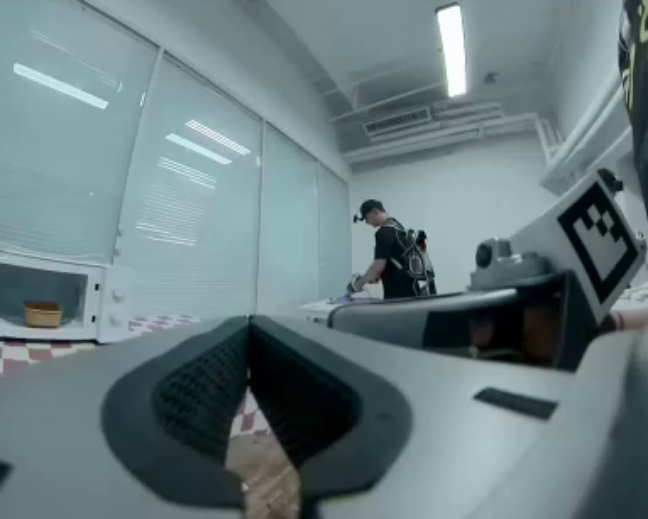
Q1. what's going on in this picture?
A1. a close-up of a gripper's dark fingers in a white room, with a person in a black cap and dark clothes standing at a table in the background.

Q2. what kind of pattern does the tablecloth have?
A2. red and white checks

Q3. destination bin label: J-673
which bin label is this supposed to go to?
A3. J-673

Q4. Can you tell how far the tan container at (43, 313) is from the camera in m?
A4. 0.44 metres

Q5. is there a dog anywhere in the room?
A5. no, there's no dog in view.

